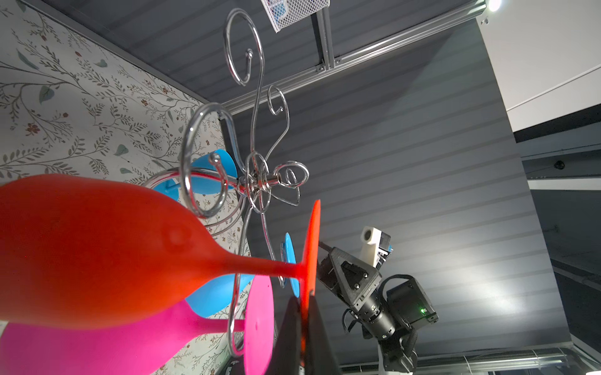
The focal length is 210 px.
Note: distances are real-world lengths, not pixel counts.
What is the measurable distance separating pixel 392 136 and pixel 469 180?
274mm

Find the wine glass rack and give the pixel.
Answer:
(257,181)

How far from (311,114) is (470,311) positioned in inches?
32.42

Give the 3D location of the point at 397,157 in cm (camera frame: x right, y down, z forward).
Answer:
(33.2, -9.8, 72.7)

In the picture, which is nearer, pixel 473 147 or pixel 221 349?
pixel 221 349

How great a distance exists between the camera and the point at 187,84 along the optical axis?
2.211 ft

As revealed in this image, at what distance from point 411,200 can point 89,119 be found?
84.2cm

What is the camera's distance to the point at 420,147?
710 mm

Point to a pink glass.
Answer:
[97, 351]

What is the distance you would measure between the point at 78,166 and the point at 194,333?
1.167 feet

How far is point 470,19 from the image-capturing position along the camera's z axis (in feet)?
2.207

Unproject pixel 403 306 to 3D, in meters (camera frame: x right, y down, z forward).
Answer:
(0.184, 0.200, 0.378)

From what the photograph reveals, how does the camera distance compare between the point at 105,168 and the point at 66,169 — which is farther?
the point at 105,168

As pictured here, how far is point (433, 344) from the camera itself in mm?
708

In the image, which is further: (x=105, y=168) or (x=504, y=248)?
(x=504, y=248)

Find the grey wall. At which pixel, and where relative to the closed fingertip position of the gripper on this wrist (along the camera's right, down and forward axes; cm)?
(423, 146), offset (41.2, -18.1, 61.4)

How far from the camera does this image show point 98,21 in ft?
1.393

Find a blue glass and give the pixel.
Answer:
(214,300)

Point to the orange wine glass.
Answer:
(97, 247)

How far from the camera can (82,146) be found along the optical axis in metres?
0.351

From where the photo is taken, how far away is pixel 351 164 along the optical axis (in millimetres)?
762

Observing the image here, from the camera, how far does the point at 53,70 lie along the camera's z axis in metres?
0.339
